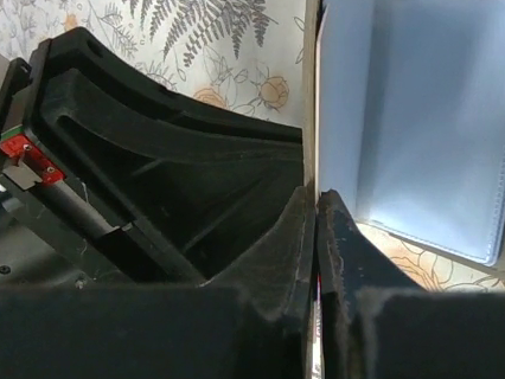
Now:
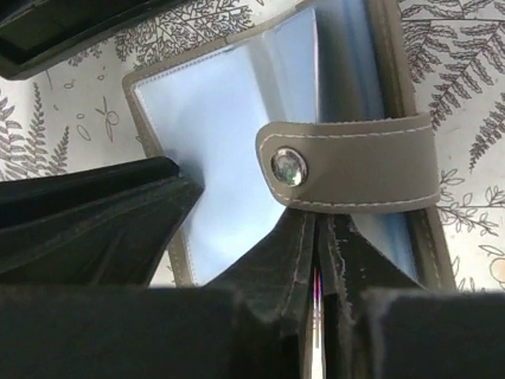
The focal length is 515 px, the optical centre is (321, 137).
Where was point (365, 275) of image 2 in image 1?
on the gripper
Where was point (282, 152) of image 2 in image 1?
moved
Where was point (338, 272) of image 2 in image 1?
on the gripper
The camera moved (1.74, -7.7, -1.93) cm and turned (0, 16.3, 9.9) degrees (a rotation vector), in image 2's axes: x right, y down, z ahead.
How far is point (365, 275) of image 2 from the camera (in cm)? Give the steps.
Same point in image 1: it moves with the camera, so can't triangulate
Estimated depth ≈ 8.3 cm
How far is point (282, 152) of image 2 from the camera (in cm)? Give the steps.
Same point in image 1: it moved, so can't triangulate
Estimated depth ≈ 11.9 cm
